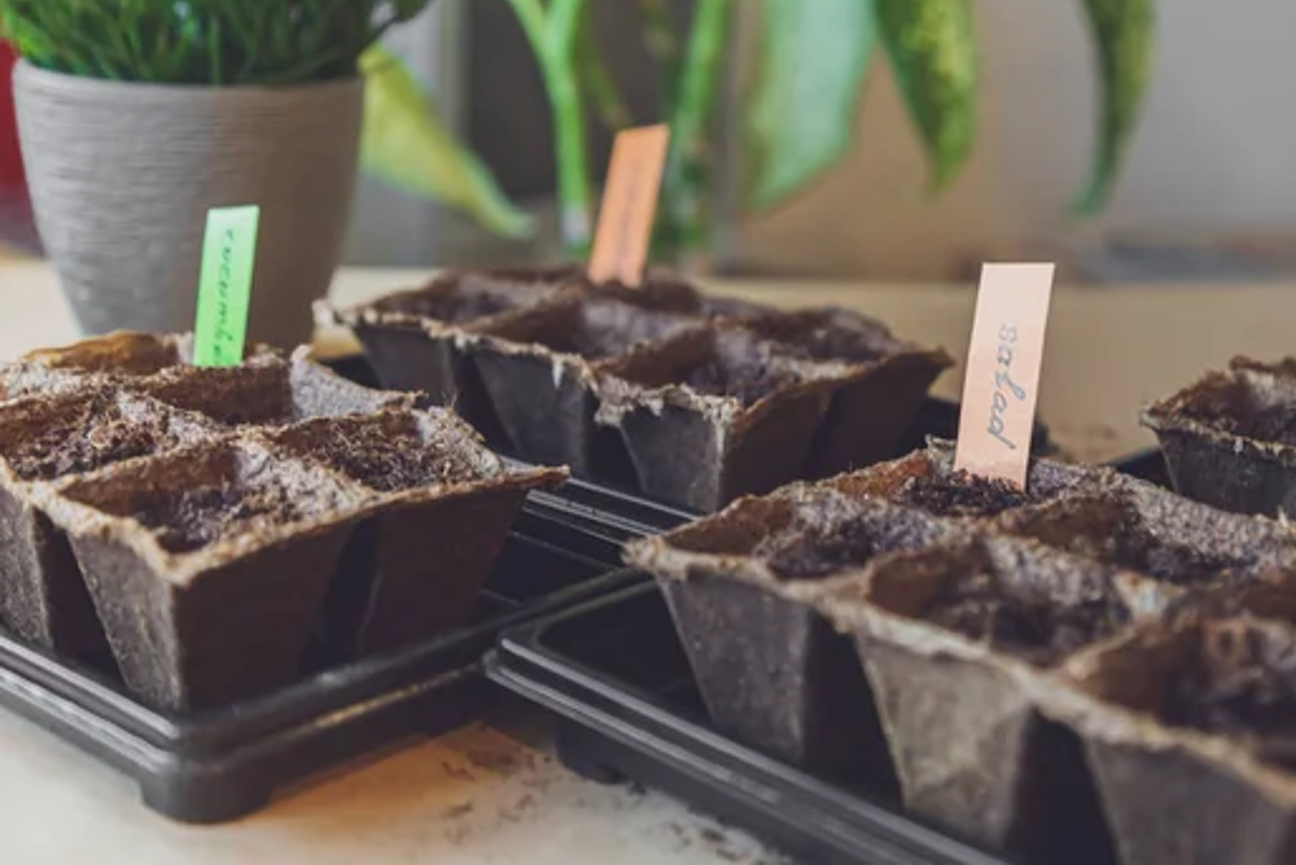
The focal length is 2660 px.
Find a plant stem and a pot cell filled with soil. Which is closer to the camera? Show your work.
Plant stem: at (702, 74), depth ~ 100.7 cm
Pot cell filled with soil: at (208, 566), depth ~ 51.2 cm
Comparison: 51.2 < 100.7
Answer: pot cell filled with soil
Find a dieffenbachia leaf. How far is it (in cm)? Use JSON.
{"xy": [929, 21], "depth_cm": 91.8}
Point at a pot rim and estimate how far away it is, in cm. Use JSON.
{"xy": [177, 89], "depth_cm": 68.2}
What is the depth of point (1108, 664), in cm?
48.6
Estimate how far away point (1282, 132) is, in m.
1.341
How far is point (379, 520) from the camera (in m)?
0.541
